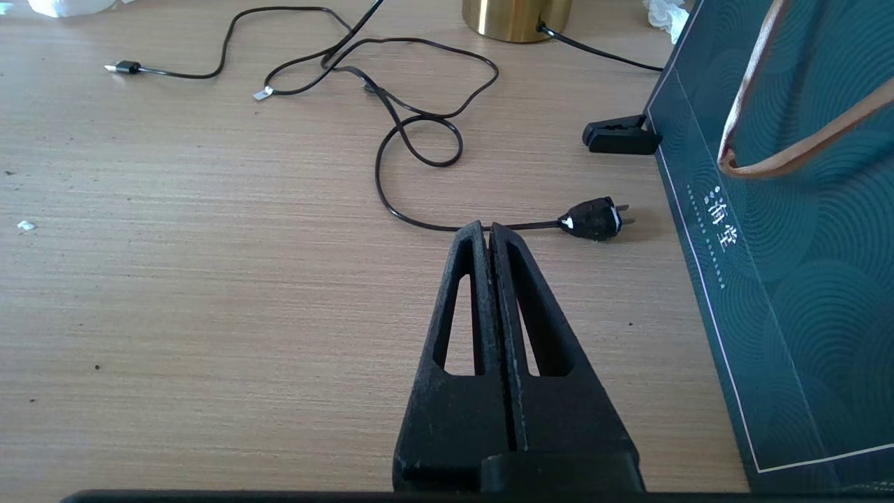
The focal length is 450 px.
**Would the left arm have the shorter reach to the black clip at (612, 137), if arms stood at the photo's left and right edges?**
no

**Turn the image upside down: which of the black clip at (612, 137) or the black plug at (594, 222) would now appear higher?**
the black plug

